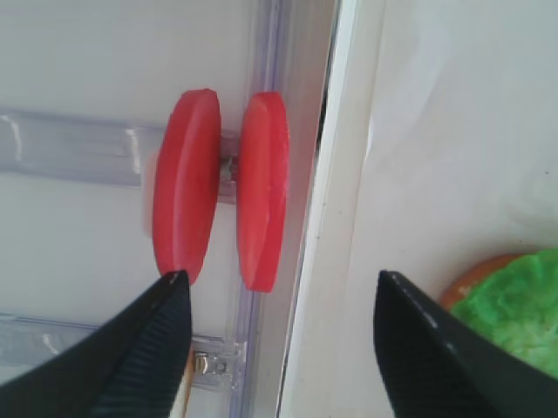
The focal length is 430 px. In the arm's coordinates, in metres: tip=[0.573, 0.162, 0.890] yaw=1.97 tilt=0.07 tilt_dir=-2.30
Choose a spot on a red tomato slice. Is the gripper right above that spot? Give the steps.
Red tomato slice: at (262, 186)
Spot straight below the gripper: (284, 251)
Gap right in the picture ≈ -0.006 m
Gap up in the picture ≈ 0.021 m
Picture right, in the arm's axes = (cos(yaw), sin(yaw)) = (cos(1.97), sin(1.97)) = (-0.389, 0.921)
Picture up, in the arm's axes = (-sin(yaw), cos(yaw)) = (-0.921, -0.389)
Move = gap right × picture right + gap up × picture up = -0.006 × (-0.389, 0.921) + 0.021 × (-0.921, -0.389) = (-0.017, -0.014) m
New position = tip + move = (0.573, 0.162) + (-0.017, -0.014) = (0.556, 0.148) m
Distance to move = √((-0.017)² + (-0.014)²) = 0.022 m
Lined up (within 0.02 m)? 0.022 ≥ 0.02, so no
